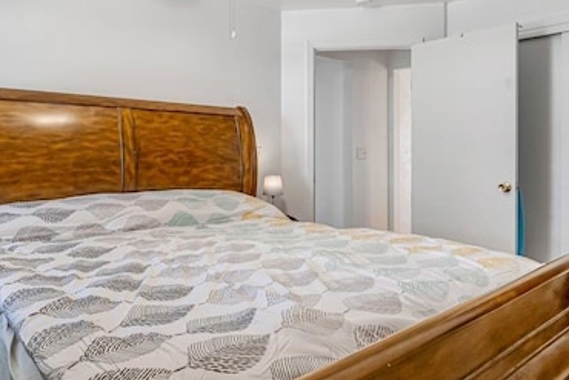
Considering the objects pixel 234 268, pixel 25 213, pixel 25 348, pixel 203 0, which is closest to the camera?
pixel 25 348

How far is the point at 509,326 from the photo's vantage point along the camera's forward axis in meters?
1.52

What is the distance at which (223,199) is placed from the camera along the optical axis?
2925 mm

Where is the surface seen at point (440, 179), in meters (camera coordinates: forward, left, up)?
(3.80, -1.17, 0.10)

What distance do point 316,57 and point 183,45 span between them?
147 centimetres

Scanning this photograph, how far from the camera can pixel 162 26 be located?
3.20 metres

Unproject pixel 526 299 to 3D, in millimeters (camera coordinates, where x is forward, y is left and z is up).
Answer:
(1601, -736, -327)

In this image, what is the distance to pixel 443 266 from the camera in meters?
1.78

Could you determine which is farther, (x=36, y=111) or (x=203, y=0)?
(x=203, y=0)

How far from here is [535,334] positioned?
1.70 metres

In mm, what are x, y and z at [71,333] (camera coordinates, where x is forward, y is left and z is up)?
(1098, 489, -325)

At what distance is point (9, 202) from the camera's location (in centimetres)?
238

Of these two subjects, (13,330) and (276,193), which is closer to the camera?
(13,330)

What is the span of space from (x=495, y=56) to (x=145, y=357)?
3235mm

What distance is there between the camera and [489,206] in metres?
3.52

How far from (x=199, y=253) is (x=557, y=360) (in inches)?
51.5

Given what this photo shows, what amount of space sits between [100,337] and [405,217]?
14.5 feet

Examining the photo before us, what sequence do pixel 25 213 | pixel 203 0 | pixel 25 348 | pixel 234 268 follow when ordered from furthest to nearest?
pixel 203 0 > pixel 25 213 > pixel 234 268 > pixel 25 348

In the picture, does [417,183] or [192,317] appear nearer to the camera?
[192,317]

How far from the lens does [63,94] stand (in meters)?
2.64

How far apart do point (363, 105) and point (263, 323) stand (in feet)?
13.5

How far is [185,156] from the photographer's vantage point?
3121 millimetres

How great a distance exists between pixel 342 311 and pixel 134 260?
0.87m
